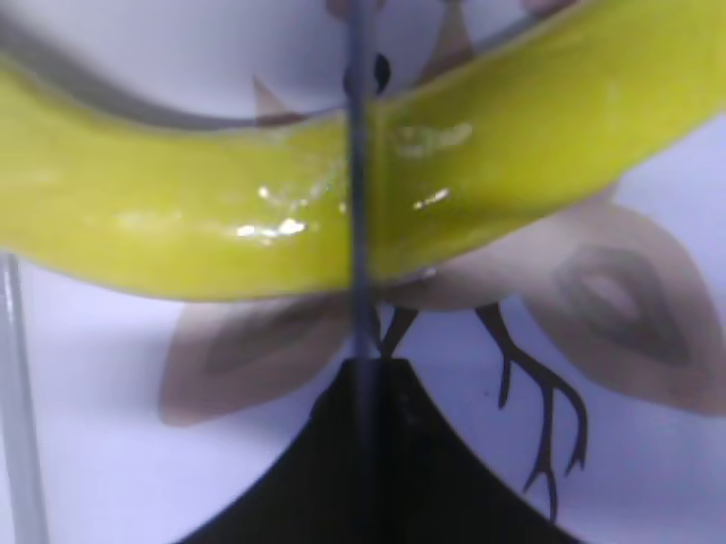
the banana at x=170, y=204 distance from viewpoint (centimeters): 10
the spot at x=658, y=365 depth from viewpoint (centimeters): 14
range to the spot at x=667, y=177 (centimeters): 13
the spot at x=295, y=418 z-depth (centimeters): 14
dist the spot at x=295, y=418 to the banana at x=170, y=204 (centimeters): 6
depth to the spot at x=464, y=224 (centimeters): 11
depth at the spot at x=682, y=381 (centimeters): 14
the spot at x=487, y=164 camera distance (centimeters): 10
